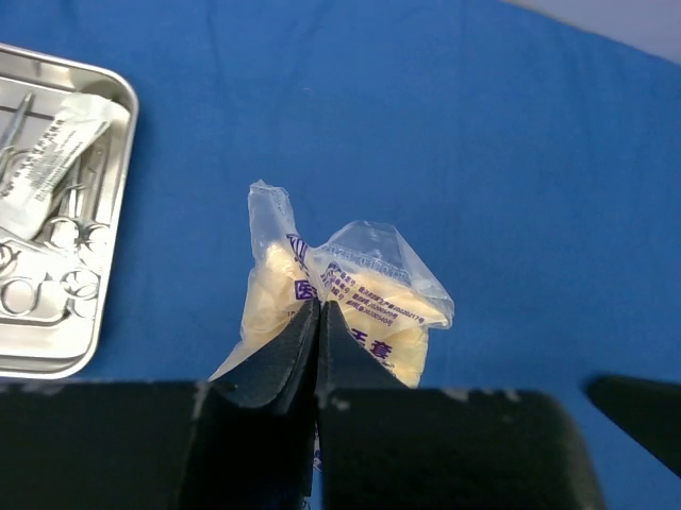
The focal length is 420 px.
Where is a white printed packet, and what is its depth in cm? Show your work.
Location: (367, 270)
Opposite edges: (248, 282), (450, 323)
Apparent size = √((450 − 248)² + (323 − 282)²) = 206 px
True size ≈ 7.4 cm
Distance = focal length × true size ÷ apparent size = 420 × 7.4 ÷ 206 = 15.1 cm
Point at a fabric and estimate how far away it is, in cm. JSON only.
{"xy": [485, 128], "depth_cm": 47.7}
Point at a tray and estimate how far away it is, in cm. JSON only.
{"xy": [50, 298], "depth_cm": 33.6}
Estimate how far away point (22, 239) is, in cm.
32.7
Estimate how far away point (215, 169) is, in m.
0.386
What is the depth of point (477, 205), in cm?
46.4
